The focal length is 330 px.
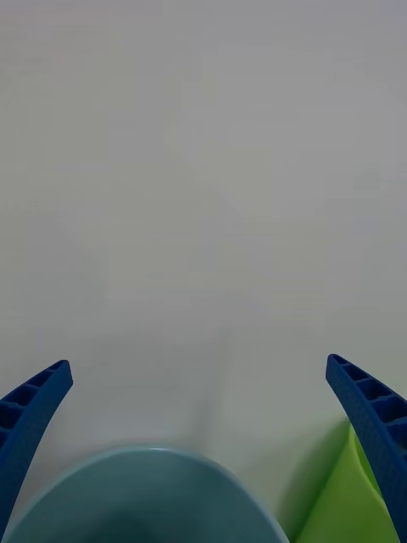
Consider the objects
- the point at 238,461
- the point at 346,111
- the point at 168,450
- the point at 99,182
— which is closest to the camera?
the point at 99,182

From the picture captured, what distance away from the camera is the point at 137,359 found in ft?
0.70

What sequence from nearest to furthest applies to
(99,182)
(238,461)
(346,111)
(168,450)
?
(99,182) → (346,111) → (168,450) → (238,461)

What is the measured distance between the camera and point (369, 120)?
0.21 m

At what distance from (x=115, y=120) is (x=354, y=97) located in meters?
0.14

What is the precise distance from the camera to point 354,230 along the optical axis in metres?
0.23

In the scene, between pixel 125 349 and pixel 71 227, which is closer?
pixel 71 227

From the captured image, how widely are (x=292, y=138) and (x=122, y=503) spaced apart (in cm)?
26.8

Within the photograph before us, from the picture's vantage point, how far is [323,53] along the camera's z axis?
0.612ft

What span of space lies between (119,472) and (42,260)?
0.506 feet

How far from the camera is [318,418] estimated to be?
0.979 feet

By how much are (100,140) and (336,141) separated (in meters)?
0.14

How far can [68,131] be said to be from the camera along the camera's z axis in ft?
0.52

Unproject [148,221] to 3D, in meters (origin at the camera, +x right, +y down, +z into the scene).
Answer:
(-0.029, -0.028, 0.183)

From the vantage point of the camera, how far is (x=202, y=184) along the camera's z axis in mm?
185

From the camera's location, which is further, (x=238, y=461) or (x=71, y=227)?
(x=238, y=461)

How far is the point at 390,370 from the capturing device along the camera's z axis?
1.004ft

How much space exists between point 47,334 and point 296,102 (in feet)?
0.64

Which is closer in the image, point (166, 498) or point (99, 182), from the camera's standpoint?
point (99, 182)

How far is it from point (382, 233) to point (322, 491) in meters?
0.25

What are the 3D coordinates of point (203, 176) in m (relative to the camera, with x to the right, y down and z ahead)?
(0.000, -0.054, 0.184)

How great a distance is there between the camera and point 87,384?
8.25 inches

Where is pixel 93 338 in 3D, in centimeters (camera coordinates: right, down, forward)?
(-6.5, 3.9, 19.8)
